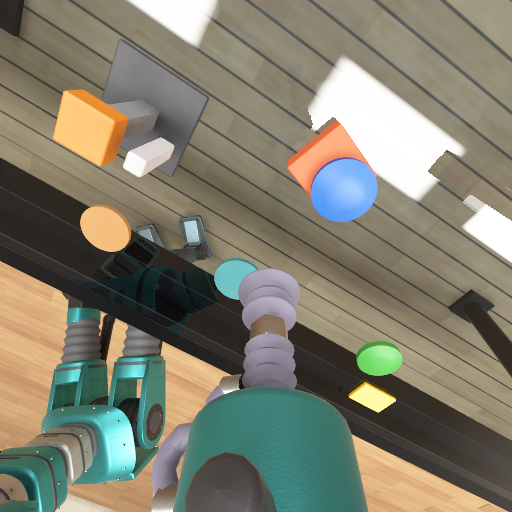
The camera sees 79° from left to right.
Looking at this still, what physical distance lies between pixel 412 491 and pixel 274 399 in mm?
2758

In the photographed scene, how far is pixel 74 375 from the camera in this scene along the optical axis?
780mm

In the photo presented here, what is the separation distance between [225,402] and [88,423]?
78.3cm

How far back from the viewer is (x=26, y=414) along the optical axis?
2.12 meters

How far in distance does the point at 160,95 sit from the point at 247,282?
251 mm

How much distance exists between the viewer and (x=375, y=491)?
213.2cm

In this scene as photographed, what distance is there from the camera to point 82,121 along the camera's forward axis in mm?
205

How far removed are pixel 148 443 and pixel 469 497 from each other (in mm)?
2429

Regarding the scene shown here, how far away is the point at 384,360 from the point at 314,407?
1.323 feet

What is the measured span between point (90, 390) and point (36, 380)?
1.51 m

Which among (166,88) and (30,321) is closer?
(166,88)

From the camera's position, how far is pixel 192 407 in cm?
187.4

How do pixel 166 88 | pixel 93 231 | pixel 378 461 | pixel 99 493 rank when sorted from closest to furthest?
pixel 166 88 → pixel 93 231 → pixel 378 461 → pixel 99 493

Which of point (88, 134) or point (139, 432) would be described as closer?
point (88, 134)

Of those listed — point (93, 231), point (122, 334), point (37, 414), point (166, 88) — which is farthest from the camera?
point (37, 414)

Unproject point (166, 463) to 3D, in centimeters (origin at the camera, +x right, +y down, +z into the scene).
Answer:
(-2.2, 5.1, 7.6)

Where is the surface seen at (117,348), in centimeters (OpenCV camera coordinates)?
(-75.5, 50.4, 168.0)

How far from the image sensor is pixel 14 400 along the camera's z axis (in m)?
2.04

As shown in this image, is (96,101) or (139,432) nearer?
(96,101)

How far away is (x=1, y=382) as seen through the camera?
1.96 meters

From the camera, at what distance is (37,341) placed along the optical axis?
172.2 cm

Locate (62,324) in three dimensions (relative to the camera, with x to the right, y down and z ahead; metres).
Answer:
(-1.024, 0.363, 1.632)

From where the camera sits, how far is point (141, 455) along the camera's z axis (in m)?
0.76
